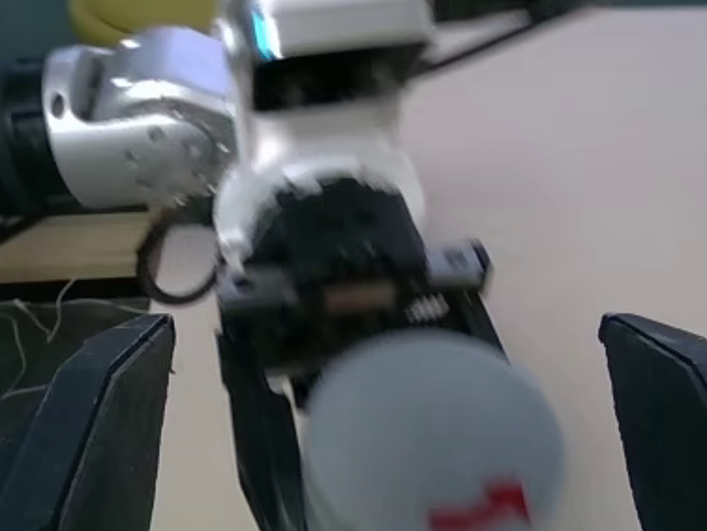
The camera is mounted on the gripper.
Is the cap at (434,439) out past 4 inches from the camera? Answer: Yep.
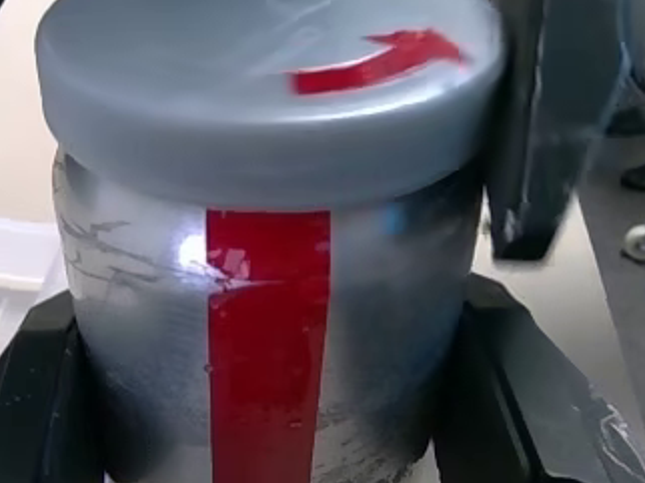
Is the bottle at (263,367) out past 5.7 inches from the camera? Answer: Nope.
